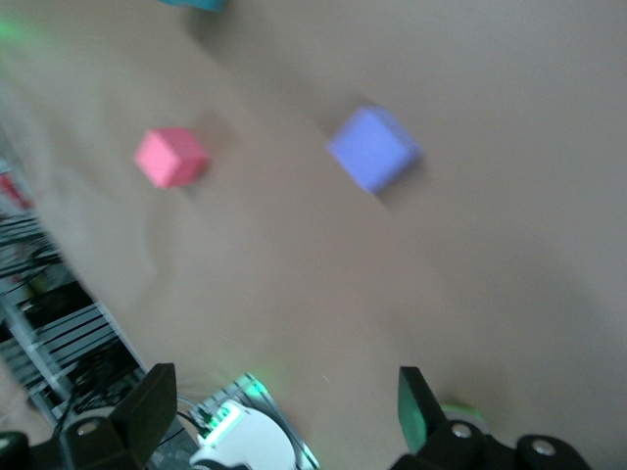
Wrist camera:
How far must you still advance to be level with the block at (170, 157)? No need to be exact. About 36 centimeters.
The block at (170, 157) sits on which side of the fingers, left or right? Left.
